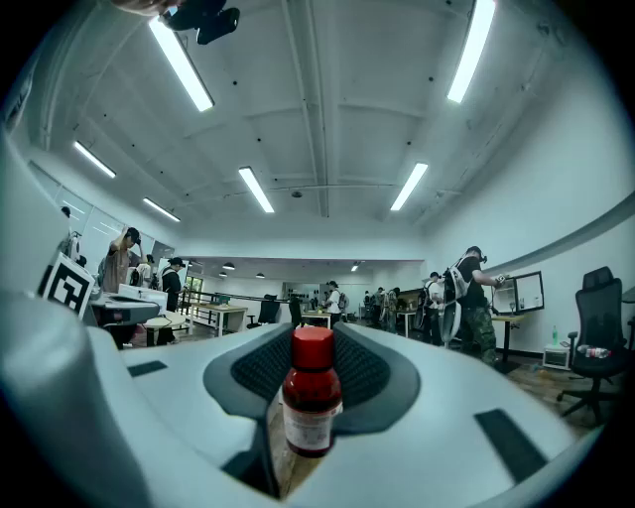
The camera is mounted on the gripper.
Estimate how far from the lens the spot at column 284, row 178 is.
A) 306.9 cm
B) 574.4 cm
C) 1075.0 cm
A)
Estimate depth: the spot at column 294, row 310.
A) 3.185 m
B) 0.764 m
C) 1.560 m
A)
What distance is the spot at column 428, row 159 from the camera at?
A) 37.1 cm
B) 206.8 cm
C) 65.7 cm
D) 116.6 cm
B)
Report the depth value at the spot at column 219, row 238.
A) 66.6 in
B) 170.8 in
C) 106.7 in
B)
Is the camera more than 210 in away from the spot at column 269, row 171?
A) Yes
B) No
B)
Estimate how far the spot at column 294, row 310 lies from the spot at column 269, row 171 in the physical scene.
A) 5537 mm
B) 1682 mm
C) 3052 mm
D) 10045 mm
C)
